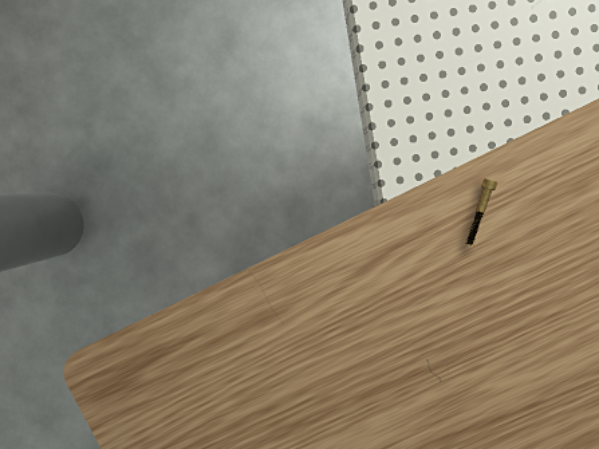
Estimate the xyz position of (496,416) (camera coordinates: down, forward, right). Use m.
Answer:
(0.087, 0.303, 0.089)

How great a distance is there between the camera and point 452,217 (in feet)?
0.979

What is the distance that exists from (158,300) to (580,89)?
0.768 metres

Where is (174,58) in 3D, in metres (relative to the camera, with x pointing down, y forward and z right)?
(-0.227, 0.952, -0.170)

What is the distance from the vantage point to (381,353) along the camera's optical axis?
303 millimetres

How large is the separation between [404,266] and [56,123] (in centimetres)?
77.9

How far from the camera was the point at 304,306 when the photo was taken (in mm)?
303

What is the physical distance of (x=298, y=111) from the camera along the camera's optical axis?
3.121 feet

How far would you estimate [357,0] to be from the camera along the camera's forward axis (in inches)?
11.61

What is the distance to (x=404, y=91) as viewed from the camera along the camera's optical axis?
29.6cm

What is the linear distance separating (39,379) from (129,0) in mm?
548

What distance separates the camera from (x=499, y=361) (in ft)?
0.989

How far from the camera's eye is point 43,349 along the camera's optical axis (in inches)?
38.59

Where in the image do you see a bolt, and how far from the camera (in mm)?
(481, 208), 293 mm
